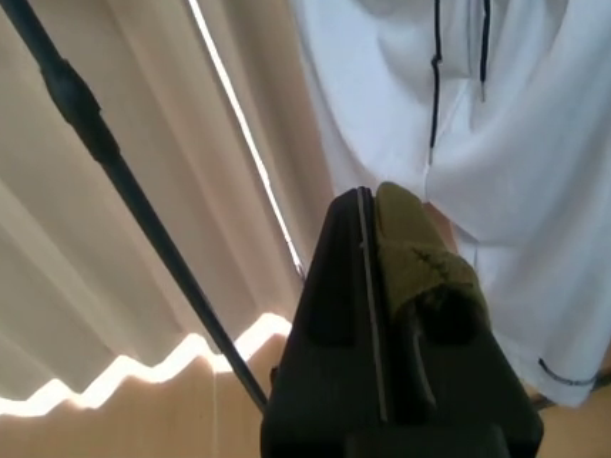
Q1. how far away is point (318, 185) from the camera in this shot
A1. 83.0 cm.

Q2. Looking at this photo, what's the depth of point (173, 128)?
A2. 75.3 cm.

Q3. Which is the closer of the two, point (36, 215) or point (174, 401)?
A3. Point (36, 215).

